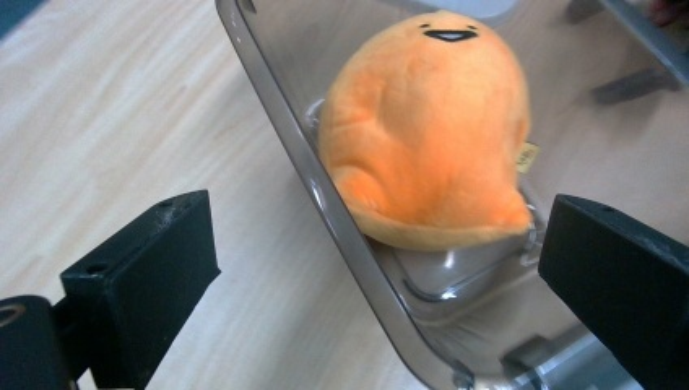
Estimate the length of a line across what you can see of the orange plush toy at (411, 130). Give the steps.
Physical span ≈ 11.4 cm
Endpoints: (319, 132), (526, 129)
Span in the image = sqrt((526 - 319)^2 + (132 - 129)^2) = 207 px
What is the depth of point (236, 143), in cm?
29.2
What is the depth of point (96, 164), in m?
0.294
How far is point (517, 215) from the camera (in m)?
0.182
